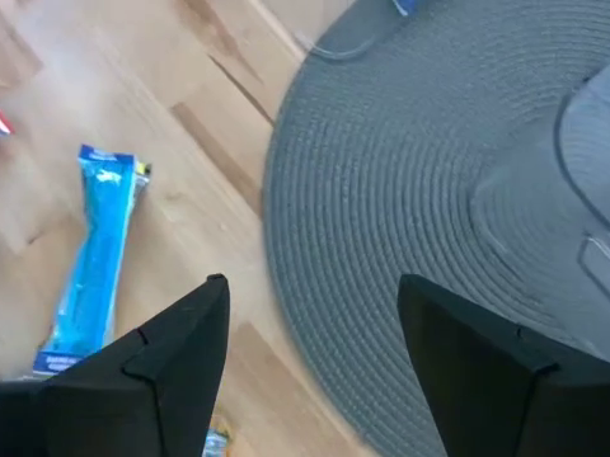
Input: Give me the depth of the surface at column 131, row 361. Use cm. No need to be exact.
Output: Around 6 cm.
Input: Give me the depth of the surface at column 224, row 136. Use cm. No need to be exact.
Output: Around 26 cm.
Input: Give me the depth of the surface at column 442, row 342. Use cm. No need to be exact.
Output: Around 9 cm.
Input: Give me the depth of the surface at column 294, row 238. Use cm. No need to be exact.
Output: Around 25 cm.
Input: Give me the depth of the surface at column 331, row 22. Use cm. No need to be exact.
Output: Around 28 cm.
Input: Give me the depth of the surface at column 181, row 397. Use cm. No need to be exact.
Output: Around 7 cm.
